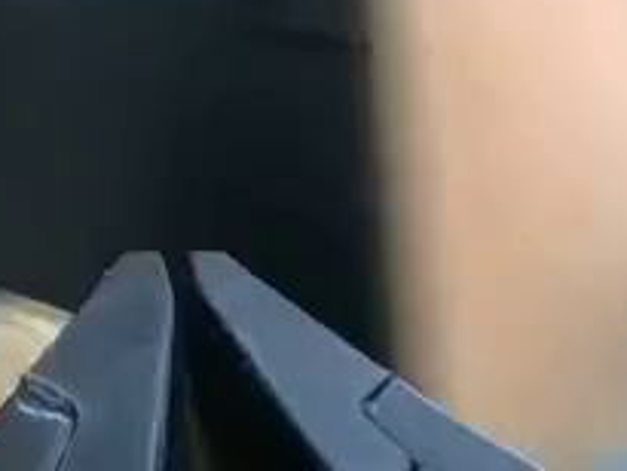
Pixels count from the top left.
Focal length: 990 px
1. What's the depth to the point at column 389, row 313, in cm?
Approximately 44.2 cm.
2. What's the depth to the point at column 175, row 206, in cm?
Approximately 42.1 cm.
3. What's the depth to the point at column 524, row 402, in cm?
Approximately 27.2 cm.
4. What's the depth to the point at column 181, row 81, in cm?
Approximately 44.4 cm.
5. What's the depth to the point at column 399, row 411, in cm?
Approximately 7.4 cm.
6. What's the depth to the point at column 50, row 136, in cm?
Approximately 41.0 cm.
